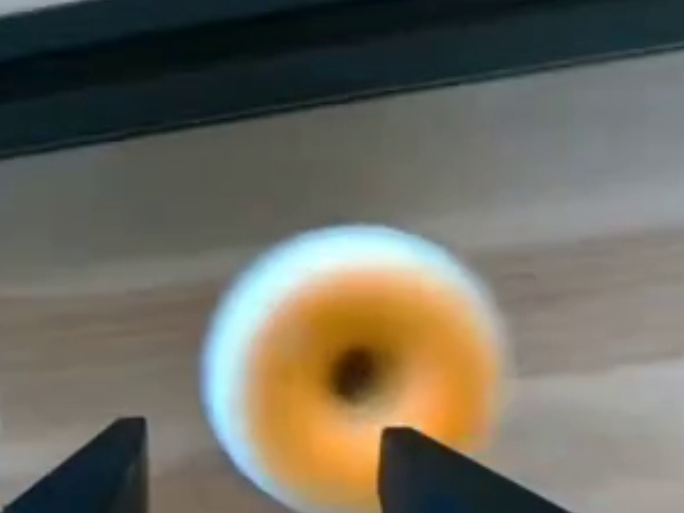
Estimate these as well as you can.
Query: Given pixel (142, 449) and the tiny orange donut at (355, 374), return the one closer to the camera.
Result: pixel (142, 449)
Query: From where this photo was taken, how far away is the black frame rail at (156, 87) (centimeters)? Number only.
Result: 15.6
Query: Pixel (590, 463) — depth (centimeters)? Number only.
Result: 17.0
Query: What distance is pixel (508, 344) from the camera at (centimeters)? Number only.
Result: 16.8
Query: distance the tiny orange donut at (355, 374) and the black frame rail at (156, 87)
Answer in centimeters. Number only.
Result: 7.2
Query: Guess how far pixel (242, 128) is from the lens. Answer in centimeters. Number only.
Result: 16.1
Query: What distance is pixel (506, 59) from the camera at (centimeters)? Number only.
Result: 16.5
